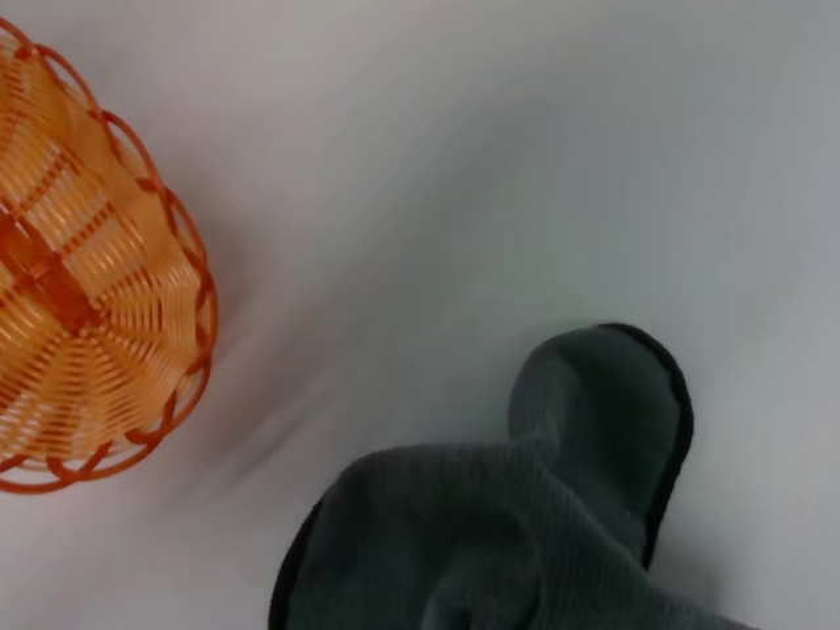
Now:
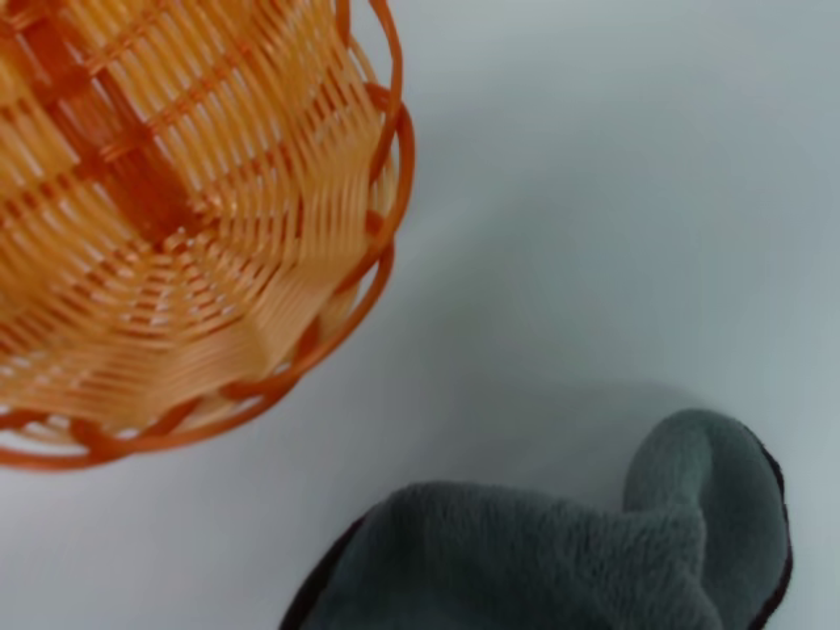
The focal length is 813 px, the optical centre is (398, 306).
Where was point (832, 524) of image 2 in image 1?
[772, 447]
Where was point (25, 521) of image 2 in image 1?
[84, 572]
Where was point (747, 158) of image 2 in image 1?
[645, 140]
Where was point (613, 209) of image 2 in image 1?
[535, 208]
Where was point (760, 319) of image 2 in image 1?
[680, 281]
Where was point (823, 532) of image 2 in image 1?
[765, 455]
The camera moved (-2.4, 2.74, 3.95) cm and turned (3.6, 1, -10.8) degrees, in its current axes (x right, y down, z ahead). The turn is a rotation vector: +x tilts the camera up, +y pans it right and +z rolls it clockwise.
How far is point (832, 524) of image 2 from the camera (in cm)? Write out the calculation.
In image 1: (772, 447)
Lens distortion: small
Without the rotation = (772, 447) rotated by (-3.6, -1, 10.8) degrees = (723, 566)
Shift in x = 723 - 832 = -109 px
Pixels from centre = 723 - 398 = 325 px
Depth = (focal length * move right - pixels from centre * move ahead) / shift = (813 * (-2.4) - 325 * 3.95) / (-109) = (-1951.2 - 1283.75) / (-109) = -3234.95 / (-109) = 29.7 cm
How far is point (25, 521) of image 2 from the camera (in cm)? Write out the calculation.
In image 1: (84, 572)
Lens distortion: small
Without the rotation = (84, 572) rotated by (-3.6, -1, 10.8) degrees = (10, 564)
Shift in y = 564 - 521 = 43 px
Pixels from centre = 564 - 306 = 258 px
Depth = (focal length * move down - pixels from centre * move ahead) / shift = (813 * 2.74 - 258 * 3.95) / 43 = (2227.62 - 1019.1) / 43 = 1208.52 / 43 = 28.1 cm
